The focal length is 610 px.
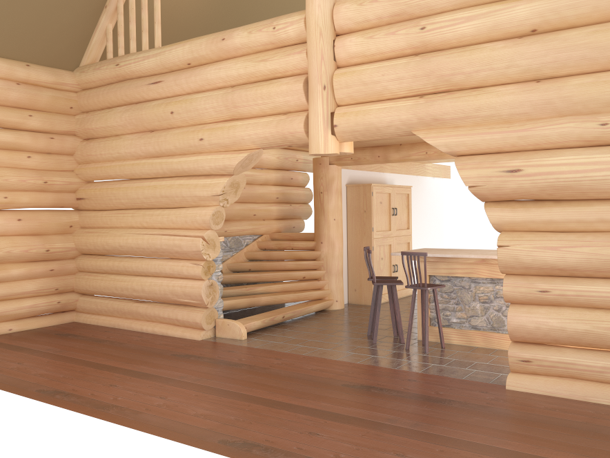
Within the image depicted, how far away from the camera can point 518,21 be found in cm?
638

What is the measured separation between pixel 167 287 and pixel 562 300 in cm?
569

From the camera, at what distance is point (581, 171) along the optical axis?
5941 millimetres

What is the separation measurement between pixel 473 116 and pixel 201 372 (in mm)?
4238

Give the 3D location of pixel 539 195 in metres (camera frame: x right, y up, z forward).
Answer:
(2.40, 0.34, 6.28)

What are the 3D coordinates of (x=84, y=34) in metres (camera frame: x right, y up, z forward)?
(-3.76, 3.31, 10.37)

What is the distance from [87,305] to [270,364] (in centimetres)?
456

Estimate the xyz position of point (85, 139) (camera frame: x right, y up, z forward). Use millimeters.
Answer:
(-3879, 1576, 10770)

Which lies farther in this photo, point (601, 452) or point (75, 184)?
point (75, 184)

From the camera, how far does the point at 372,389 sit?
645 centimetres

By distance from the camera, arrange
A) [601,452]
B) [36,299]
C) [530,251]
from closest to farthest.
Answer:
[601,452] < [530,251] < [36,299]

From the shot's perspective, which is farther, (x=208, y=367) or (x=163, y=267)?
(x=163, y=267)

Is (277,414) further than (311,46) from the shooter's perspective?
No

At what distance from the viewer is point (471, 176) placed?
21.5ft

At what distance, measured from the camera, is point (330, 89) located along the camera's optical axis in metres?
7.64

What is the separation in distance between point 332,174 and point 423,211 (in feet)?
15.0

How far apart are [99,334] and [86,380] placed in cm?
273

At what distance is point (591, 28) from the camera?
5974 millimetres

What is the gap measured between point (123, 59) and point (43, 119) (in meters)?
1.69

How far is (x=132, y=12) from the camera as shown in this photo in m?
10.0

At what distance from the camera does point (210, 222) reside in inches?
354

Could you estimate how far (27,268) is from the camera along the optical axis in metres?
10.0

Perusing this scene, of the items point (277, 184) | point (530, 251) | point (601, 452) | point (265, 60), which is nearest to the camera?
point (601, 452)
